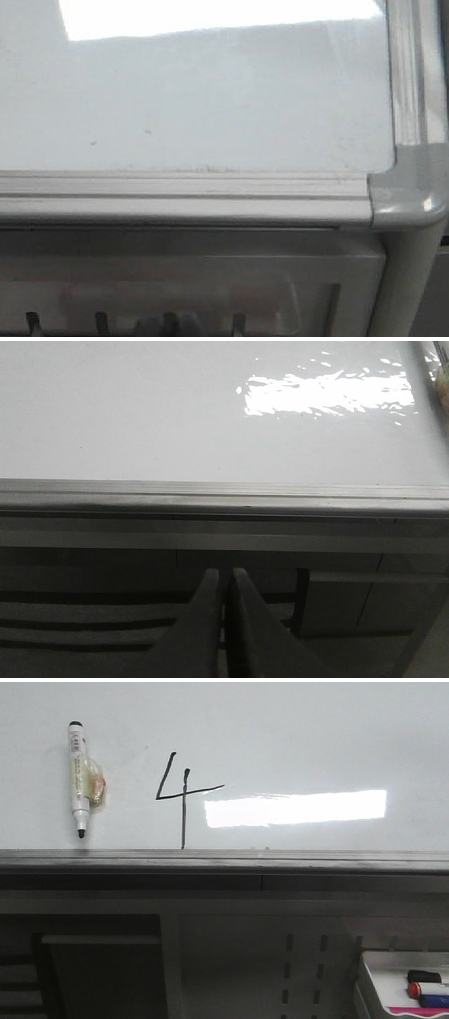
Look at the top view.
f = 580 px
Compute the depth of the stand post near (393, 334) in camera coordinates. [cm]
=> approximately 31.7 cm
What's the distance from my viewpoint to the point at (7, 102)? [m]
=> approximately 0.232 m
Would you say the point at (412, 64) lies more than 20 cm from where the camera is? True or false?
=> true
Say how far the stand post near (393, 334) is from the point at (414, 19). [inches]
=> approximately 6.4 in
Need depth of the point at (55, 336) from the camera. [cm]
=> approximately 34.2 cm
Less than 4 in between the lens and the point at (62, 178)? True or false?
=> false
